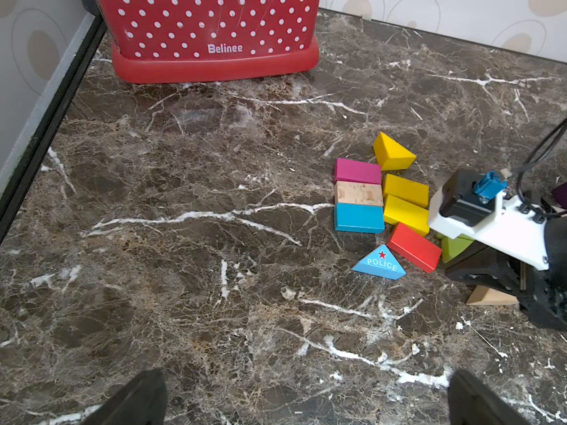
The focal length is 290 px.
lateral move to align with the pink block: right: 0.07 meters
the pink block forward offset from the gripper tips along the tool axis: 0.30 meters
